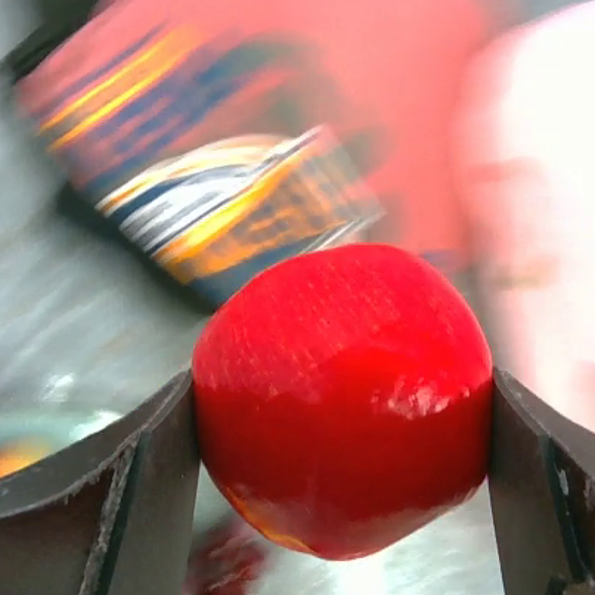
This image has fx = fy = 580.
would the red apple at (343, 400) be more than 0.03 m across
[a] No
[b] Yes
[b]
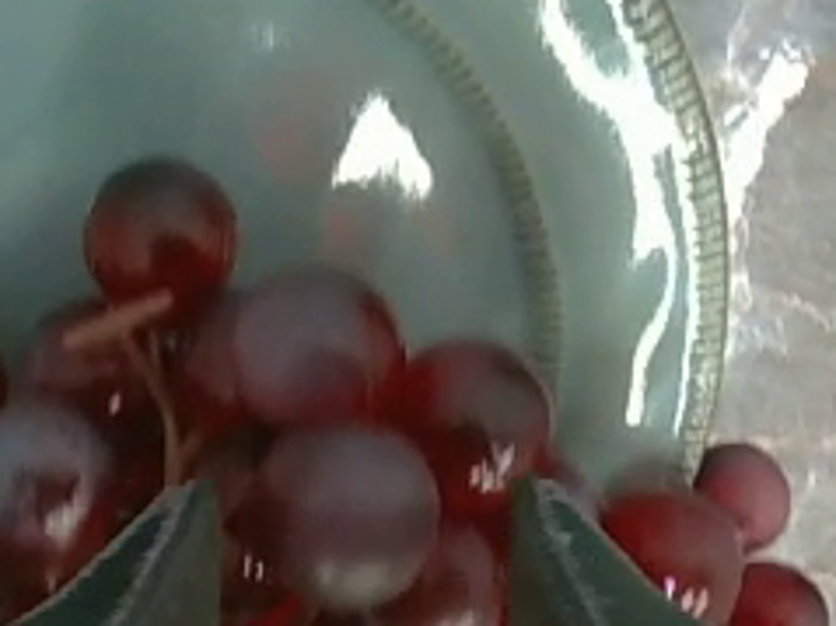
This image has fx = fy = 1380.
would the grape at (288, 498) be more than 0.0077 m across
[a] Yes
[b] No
[a]
